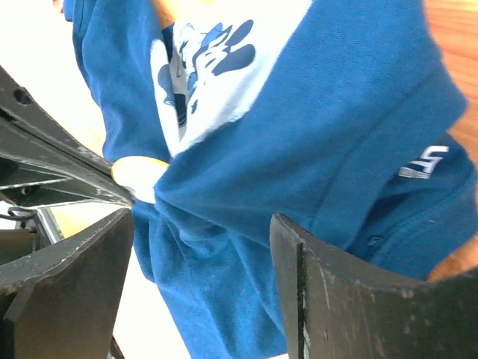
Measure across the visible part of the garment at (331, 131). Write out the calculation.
True size ~ 14.1 cm
Edges: (153, 183), (462, 94)
Apparent size = sqrt((462 - 153)**2 + (183 - 94)**2) = 322 px
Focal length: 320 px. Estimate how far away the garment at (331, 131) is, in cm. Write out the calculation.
Distance from the camera = focal length * true size / apparent size = 320 * 14.1 / 322 = 14.0 cm
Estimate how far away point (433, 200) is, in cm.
14.8
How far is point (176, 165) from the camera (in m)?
0.17
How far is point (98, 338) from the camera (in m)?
0.11
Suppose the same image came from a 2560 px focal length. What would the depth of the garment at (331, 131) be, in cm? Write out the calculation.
Distance from the camera = focal length * true size / apparent size = 2560 * 14.1 / 322 = 112.1 cm
